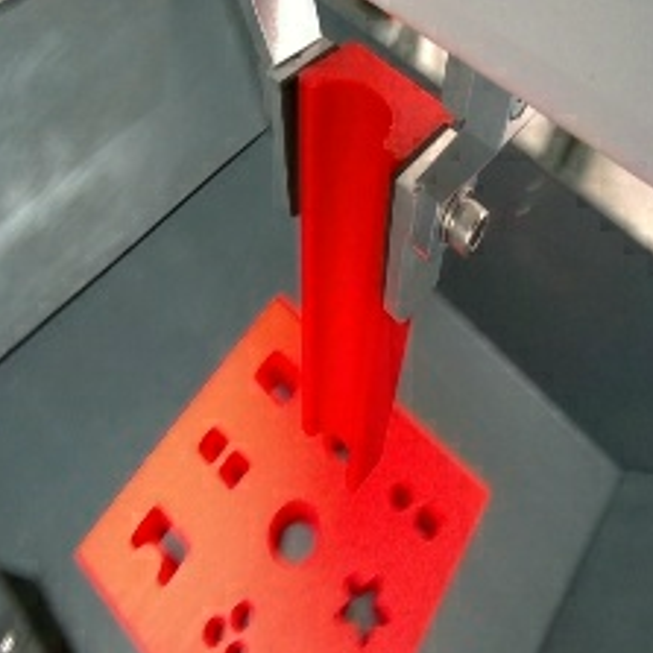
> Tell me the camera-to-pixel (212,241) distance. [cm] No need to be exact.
52
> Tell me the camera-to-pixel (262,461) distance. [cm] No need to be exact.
37
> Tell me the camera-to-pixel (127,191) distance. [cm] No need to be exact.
51
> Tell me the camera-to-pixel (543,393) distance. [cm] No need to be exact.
45
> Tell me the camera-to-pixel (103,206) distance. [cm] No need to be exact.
50
